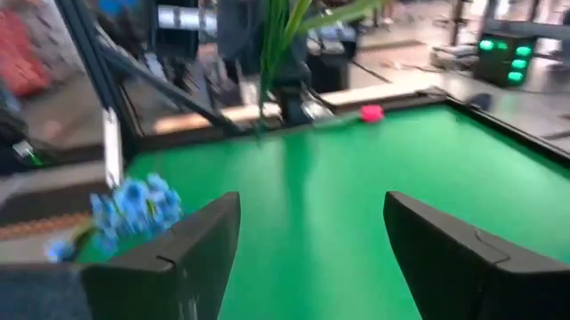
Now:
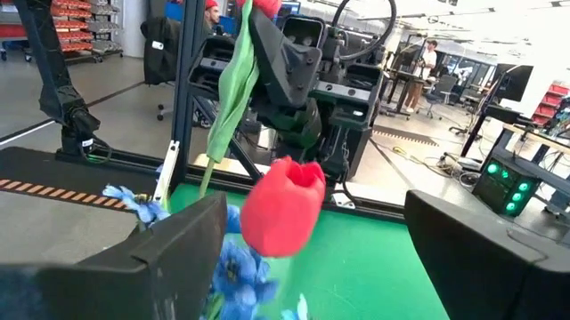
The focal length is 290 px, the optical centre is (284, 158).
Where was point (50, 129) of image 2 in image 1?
hidden
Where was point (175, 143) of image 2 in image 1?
[109, 111]
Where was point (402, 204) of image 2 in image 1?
[385, 95]
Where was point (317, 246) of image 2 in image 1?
[297, 163]
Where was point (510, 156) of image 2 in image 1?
[501, 24]
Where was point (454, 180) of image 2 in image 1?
[451, 72]
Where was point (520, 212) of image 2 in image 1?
[526, 78]
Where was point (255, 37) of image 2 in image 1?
moved
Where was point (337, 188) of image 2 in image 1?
[308, 102]
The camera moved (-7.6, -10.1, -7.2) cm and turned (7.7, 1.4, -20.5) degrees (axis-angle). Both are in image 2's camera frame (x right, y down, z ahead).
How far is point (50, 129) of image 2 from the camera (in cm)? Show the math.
Same point in image 1: hidden, so can't triangulate
Depth ≈ 253.5 cm
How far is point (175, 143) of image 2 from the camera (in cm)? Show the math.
Same point in image 1: (109, 111)
Lens distortion: small
Corrected for the turn = (109, 111) rotated by (-7.7, -1.4, 20.5) degrees = (125, 91)
Disparity in y = 91 - 143 = -52 px
Pixels from centre = 91 - 158 = -67 px
Depth = (focal length · move down - pixels from centre · move ahead) / disparity = (290 · (-10.1) - (-67) · (-7.2)) / (-52) = (-2929 - 482.4) / (-52) = -3411.4 / (-52) = 65.6 cm
